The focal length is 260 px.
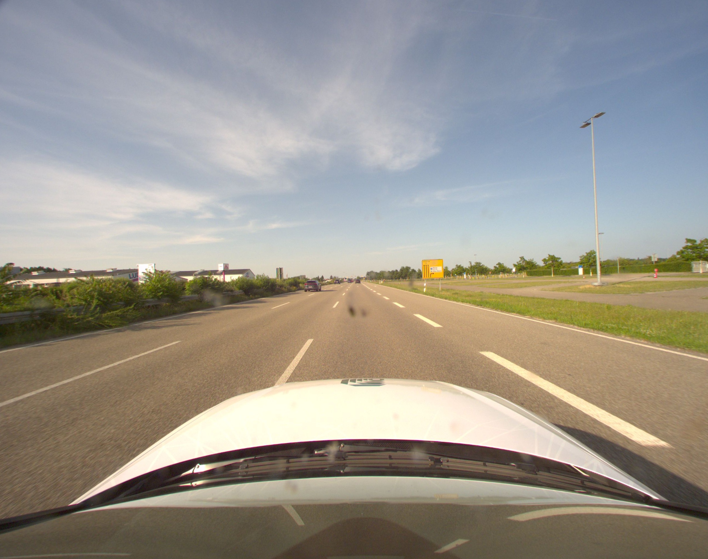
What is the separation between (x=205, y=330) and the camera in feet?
27.6

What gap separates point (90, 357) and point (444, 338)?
26.1 ft

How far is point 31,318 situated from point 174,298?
236 inches

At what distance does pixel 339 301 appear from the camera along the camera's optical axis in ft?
63.7

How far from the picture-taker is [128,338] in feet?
24.7

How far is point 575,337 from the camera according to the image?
6633mm

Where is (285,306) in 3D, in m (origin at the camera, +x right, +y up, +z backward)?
(-4.38, -1.71, -15.79)

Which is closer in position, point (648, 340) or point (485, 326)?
point (648, 340)

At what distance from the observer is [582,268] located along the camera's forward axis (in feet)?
233

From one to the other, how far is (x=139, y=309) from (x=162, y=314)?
90 centimetres

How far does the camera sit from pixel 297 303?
1802 centimetres

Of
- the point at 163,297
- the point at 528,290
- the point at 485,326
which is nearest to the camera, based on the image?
the point at 485,326

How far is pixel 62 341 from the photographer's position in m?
7.40

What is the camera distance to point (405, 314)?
448 inches

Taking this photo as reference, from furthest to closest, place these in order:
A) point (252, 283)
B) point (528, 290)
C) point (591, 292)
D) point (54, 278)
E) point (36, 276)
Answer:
point (36, 276) → point (54, 278) → point (528, 290) → point (591, 292) → point (252, 283)

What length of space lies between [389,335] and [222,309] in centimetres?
1154

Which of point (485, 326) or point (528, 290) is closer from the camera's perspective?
point (485, 326)

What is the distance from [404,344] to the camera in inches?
245

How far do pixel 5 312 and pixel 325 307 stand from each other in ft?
36.8

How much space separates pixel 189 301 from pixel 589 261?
244 ft

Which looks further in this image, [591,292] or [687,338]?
[591,292]

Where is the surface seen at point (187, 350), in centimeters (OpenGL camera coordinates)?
(-390, -163, -602)

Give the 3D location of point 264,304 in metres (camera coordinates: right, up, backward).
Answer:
(-6.54, -1.78, -18.27)
